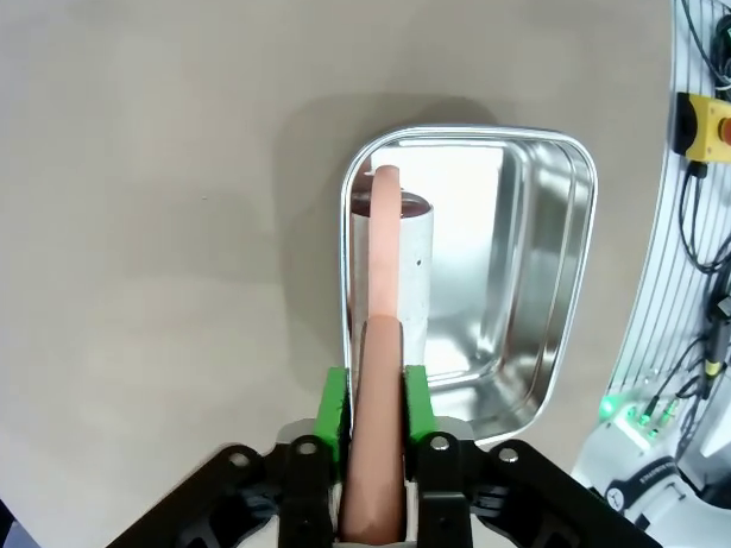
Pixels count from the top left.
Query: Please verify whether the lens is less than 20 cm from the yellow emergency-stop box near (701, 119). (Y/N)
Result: N
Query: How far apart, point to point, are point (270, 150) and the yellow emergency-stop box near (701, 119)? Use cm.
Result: 47.1
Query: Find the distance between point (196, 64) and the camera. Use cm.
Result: 18.3
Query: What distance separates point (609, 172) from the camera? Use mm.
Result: 252
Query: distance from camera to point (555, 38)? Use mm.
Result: 209
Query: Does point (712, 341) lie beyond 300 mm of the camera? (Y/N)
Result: Y
